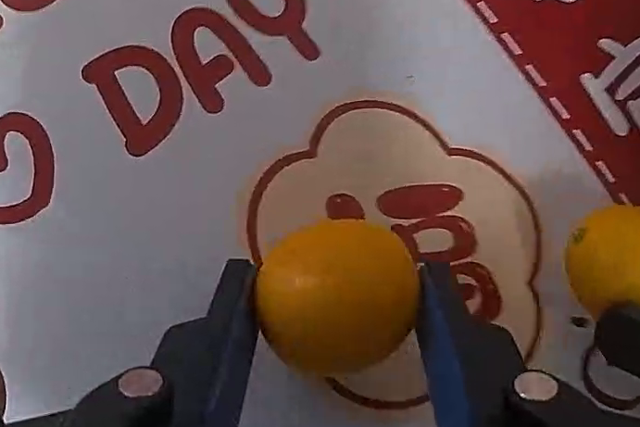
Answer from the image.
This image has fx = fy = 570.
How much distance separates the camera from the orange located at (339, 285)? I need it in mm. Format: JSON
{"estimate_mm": 107}
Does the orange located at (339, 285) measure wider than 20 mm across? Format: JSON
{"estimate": true}
